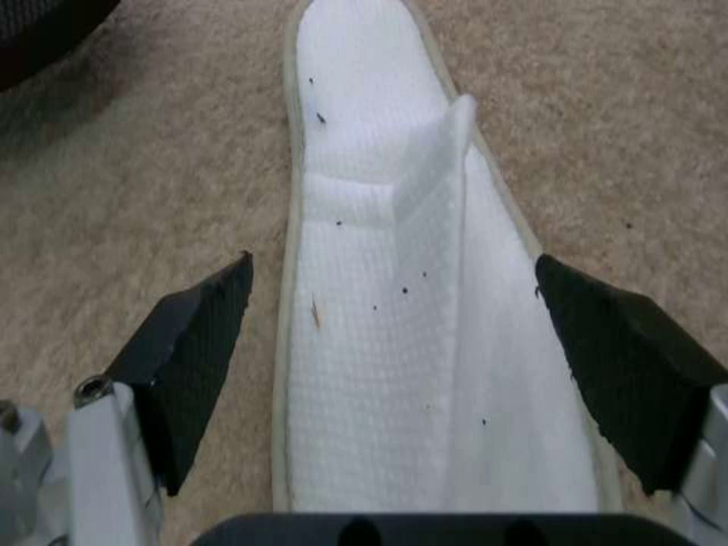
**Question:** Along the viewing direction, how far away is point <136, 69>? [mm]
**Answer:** 235 mm

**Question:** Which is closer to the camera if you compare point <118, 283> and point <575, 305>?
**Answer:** point <575, 305>

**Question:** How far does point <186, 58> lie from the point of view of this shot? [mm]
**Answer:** 234 mm

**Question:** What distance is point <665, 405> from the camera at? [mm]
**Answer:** 74 mm

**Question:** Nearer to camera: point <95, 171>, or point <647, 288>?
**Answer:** point <647, 288>

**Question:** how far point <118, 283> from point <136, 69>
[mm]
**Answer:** 130 mm

